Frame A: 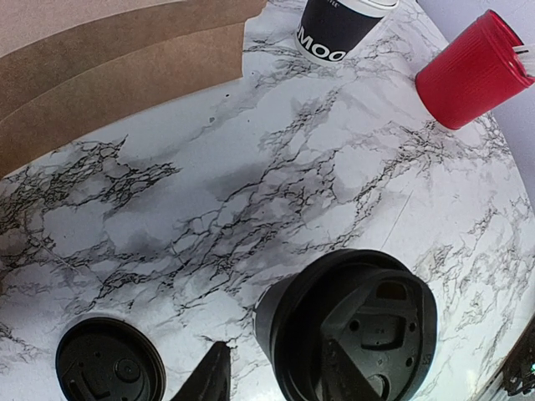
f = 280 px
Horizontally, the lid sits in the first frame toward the left.
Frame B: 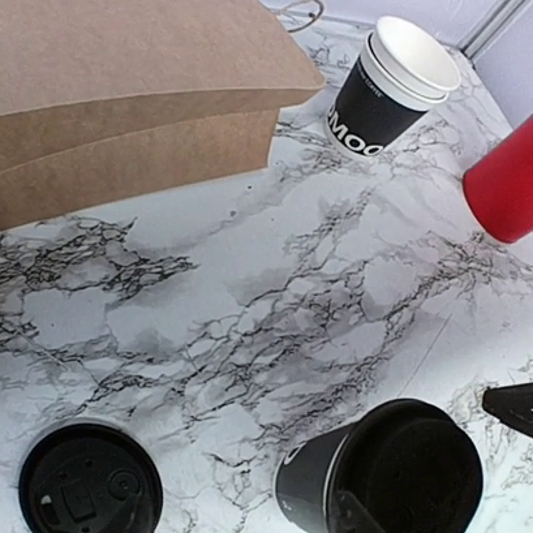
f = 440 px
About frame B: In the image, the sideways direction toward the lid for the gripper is left.
